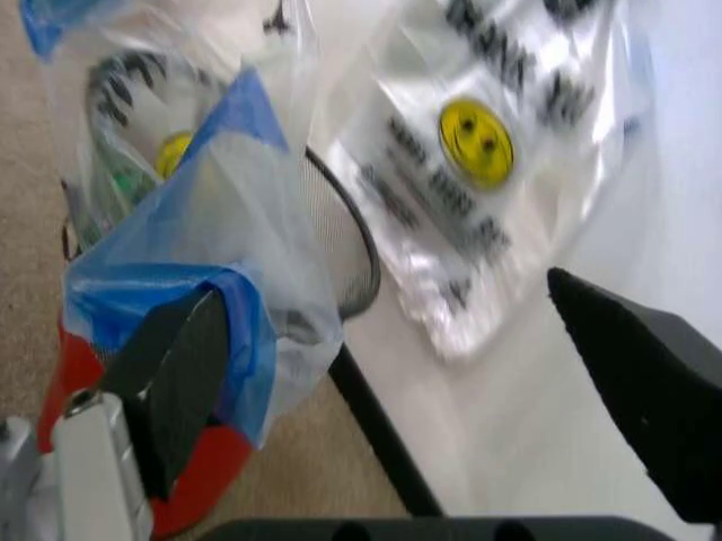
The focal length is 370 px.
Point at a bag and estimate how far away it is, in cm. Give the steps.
Location: (490, 113)
Opposite edges: (369, 47), (585, 219)
Apparent size = sqrt((585 - 369)^2 + (219 - 47)^2) = 276 px
Real size ≈ 32.3 cm
Depth = focal length * real size / apparent size = 370 * 32.3 / 276 = 43.3 cm
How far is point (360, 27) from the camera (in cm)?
62.4
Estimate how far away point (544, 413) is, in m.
0.47
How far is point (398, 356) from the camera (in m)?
0.57
